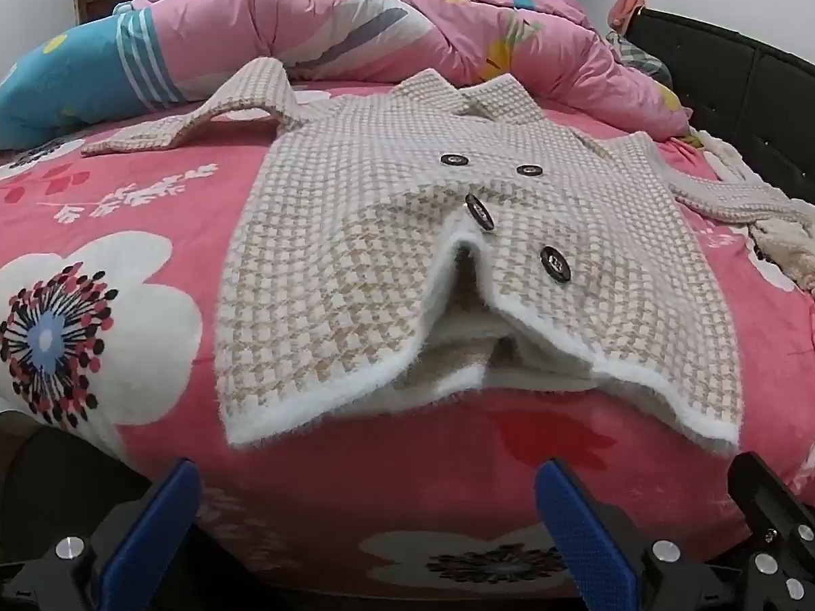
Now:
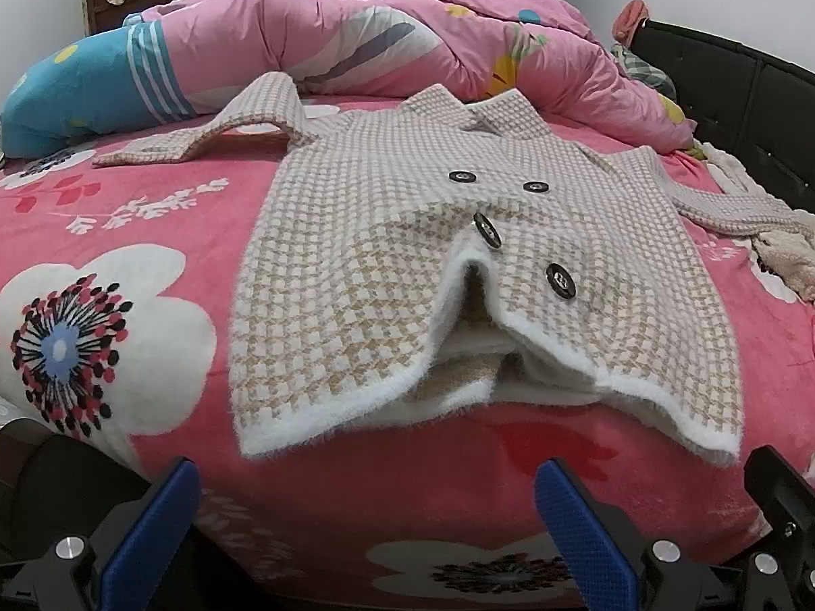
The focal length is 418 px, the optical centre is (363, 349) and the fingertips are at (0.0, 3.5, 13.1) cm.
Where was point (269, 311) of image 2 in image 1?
[256, 296]
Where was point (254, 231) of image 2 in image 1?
[242, 215]
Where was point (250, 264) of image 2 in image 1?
[238, 249]
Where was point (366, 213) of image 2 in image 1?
[356, 196]
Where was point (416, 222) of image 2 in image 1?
[407, 205]
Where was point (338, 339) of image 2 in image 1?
[326, 324]
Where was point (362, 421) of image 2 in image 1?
[351, 408]
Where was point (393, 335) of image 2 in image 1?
[382, 319]
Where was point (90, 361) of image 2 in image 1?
[76, 351]
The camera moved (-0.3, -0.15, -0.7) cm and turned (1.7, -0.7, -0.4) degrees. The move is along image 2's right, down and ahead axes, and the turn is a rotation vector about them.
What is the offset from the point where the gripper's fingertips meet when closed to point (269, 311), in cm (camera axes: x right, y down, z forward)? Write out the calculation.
Same point in image 1: (256, 296)
Lens distortion: small
With the camera's turn undone = (256, 296) rotated by (-1.7, 0.7, 0.4) degrees = (262, 308)
Parallax in x = 262 - 269 = -7 px, too small to triangulate
Depth ≈ 25.3 cm
Right of the camera = (x - centre x) · depth / focal length = (269 - 363) · 25.3 / 418 = -5.7 cm
Down from the camera = (y - centre y) · depth / focal length = (311 - 349) · 25.3 / 418 = -2.3 cm
From the fingertips = (right, down, depth) - fingertips = (-5.7, -2.3, 25.3) - (0.0, 3.5, 13.1) = (-5.7, -5.8, 12.2) cm
Between the fingers? no
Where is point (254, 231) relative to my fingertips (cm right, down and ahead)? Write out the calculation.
Same point in image 1: (242, 215)
Lens distortion: small
With the camera's turn undone = (242, 215) rotated by (-1.7, 0.7, 0.4) degrees = (249, 228)
Parallax in x = 249 - 254 = -5 px, too small to triangulate
Depth ≈ 30.8 cm
Right of the camera ≈ -8.5 cm
Down from the camera ≈ -9.2 cm
From the fingertips = (right, down, depth) - fingertips = (-8.5, -9.2, 30.8) - (0.0, 3.5, 13.1) = (-8.5, -12.7, 17.7) cm
Between the fingers? no
